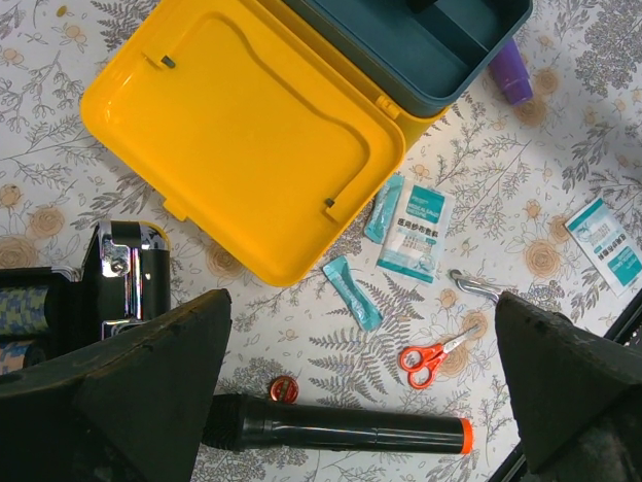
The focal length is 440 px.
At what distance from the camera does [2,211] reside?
41.9 cm

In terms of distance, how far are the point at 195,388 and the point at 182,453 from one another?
0.053 ft

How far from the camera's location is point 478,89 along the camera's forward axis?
1.567 ft

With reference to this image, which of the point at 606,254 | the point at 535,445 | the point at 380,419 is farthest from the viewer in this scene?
the point at 606,254

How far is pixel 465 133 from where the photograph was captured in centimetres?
46.9

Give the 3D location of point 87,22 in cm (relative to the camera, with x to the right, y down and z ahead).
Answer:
(-22.4, -21.1, 44.9)

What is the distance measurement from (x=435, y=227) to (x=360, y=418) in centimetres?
19.9

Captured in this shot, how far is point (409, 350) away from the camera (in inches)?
16.81

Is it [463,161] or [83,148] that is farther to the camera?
[463,161]

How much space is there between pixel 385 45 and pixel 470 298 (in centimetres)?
25.5

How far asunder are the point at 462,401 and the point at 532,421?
350 mm

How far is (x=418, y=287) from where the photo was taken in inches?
17.34

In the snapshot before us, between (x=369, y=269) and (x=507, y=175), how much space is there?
18.6 cm

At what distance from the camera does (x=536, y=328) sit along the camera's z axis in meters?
0.11

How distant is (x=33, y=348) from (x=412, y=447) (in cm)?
32.4

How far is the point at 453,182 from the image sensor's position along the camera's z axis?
0.46 m

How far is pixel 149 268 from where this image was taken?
208 mm

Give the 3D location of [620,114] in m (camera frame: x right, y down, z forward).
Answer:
(0.356, -0.150, 0.490)

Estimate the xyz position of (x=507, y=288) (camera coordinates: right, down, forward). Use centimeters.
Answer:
(19.7, 5.0, 44.8)

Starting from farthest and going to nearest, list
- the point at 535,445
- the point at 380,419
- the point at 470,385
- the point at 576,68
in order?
the point at 576,68
the point at 470,385
the point at 380,419
the point at 535,445

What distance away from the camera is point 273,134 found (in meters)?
0.36

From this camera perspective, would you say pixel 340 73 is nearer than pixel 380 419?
Yes

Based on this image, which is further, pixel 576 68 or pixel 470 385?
pixel 576 68
